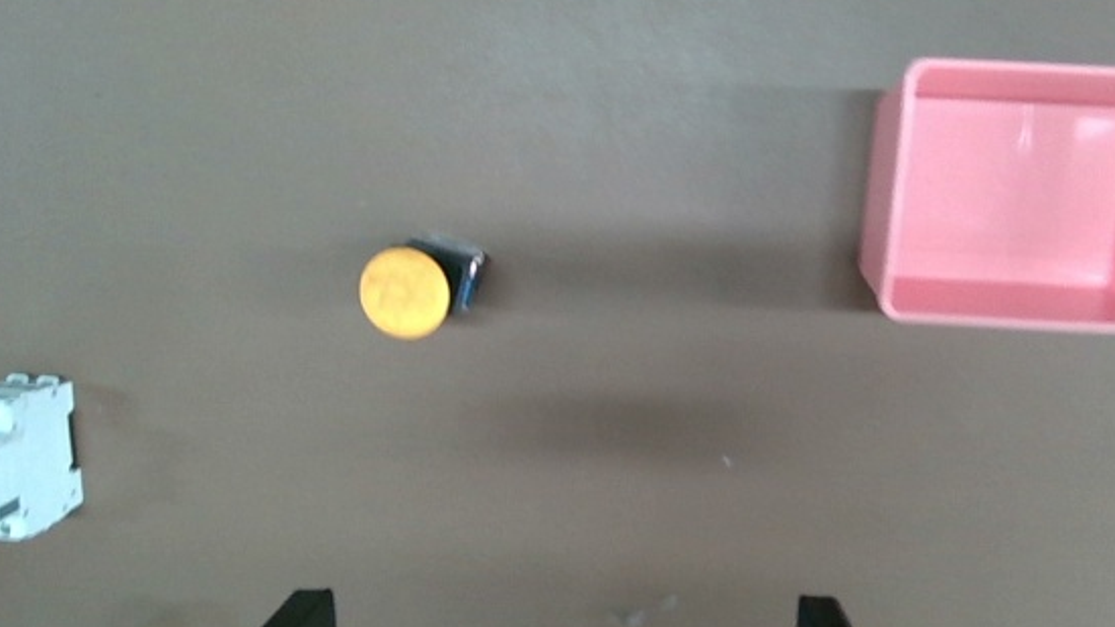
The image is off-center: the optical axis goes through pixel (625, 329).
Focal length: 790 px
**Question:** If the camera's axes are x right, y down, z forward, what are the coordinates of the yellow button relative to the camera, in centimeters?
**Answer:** (-9.6, -1.9, 33.7)

